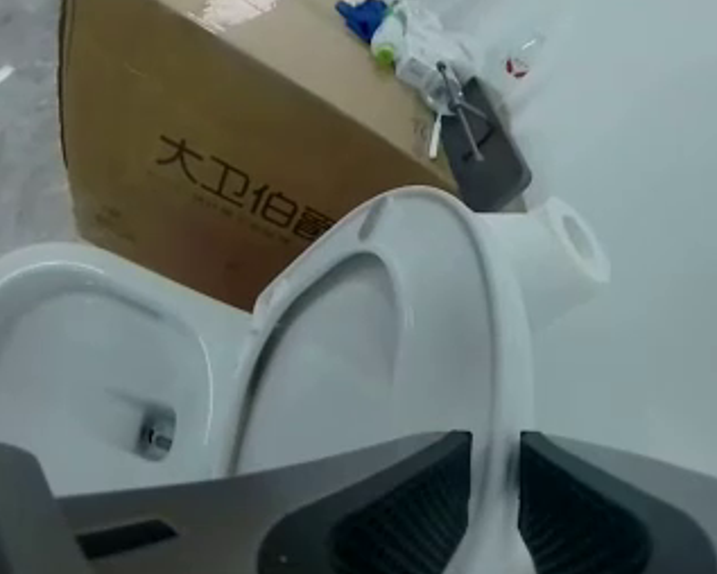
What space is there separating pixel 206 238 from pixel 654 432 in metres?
0.79

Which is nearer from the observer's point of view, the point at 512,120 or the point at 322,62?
the point at 322,62

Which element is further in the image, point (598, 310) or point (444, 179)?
point (444, 179)

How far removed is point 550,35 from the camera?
0.78 metres

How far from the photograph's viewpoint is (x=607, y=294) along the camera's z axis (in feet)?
1.16

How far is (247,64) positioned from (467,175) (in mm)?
342

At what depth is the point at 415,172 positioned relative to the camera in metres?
0.49

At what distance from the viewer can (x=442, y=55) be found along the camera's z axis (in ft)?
1.83

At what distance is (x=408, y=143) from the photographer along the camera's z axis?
0.49 meters

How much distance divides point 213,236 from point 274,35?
382mm

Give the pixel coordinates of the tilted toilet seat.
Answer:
(421, 211)

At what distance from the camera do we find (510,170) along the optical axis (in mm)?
435

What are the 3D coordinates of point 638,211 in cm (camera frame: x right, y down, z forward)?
(36.1, -10.3, 34.1)

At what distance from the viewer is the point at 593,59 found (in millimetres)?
549

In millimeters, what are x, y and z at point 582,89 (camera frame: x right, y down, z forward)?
(438, -433, 548)

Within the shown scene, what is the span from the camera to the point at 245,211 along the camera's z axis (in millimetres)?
628

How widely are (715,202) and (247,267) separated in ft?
2.69

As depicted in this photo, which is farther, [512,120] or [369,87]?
[512,120]
